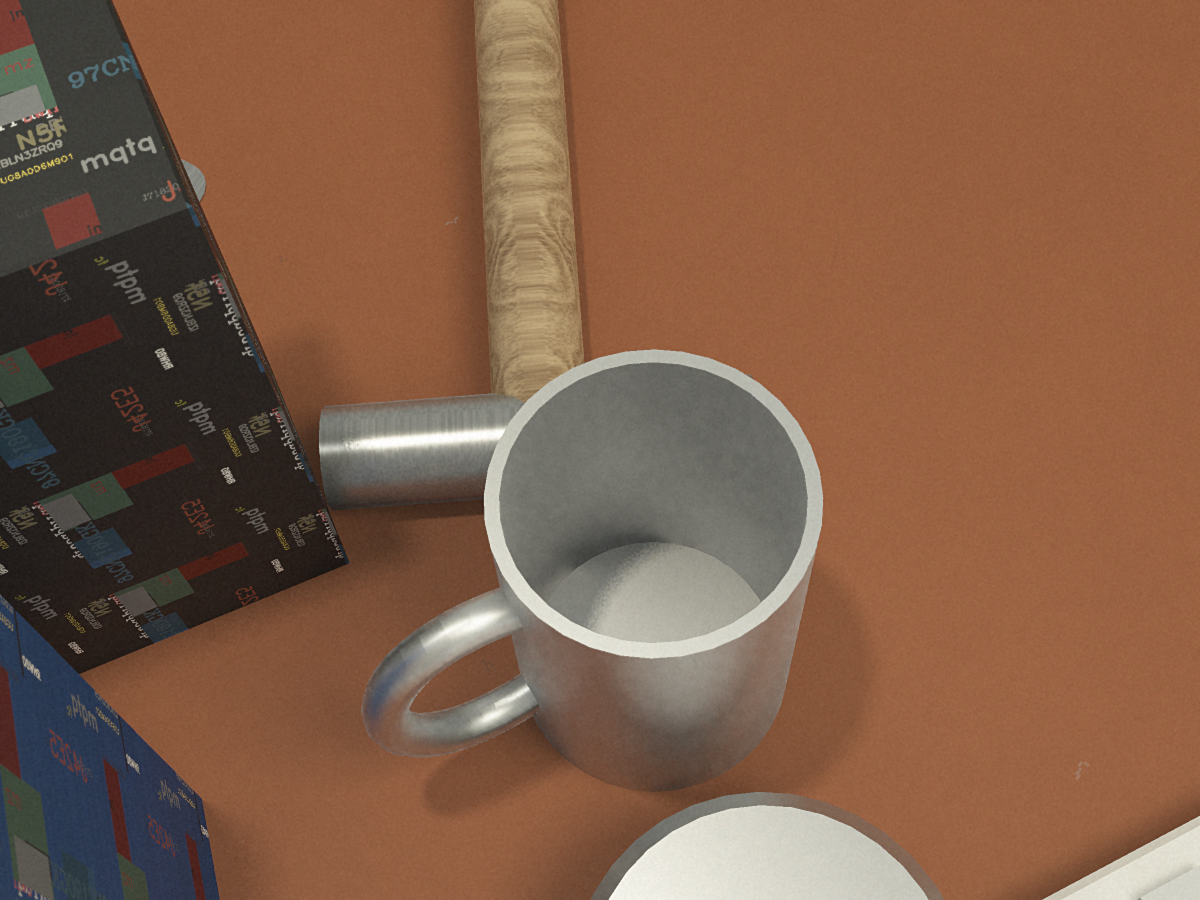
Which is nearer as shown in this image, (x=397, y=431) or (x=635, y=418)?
(x=635, y=418)

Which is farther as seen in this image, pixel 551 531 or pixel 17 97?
pixel 551 531

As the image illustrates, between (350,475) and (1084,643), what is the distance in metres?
0.19

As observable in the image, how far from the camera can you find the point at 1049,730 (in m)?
0.40

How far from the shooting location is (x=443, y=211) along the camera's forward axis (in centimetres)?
47.0

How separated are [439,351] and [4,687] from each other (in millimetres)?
204

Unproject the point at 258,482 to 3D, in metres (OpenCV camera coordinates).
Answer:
(-0.076, 0.007, 0.366)

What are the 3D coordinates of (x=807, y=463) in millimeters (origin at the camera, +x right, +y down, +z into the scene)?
(41, 3, 322)

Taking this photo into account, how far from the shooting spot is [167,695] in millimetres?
407

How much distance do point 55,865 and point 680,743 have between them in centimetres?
14.1

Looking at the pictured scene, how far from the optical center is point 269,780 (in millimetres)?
397

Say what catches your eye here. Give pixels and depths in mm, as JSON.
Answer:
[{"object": "hammer", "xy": [517, 285], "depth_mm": 428}]

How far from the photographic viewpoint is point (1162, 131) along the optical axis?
474 mm

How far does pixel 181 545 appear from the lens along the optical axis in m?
0.38

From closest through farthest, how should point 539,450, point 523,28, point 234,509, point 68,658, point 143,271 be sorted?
point 143,271, point 539,450, point 234,509, point 68,658, point 523,28

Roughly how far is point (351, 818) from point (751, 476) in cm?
12.9

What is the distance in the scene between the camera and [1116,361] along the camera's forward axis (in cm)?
44.1

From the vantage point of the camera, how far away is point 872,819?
38.8 centimetres
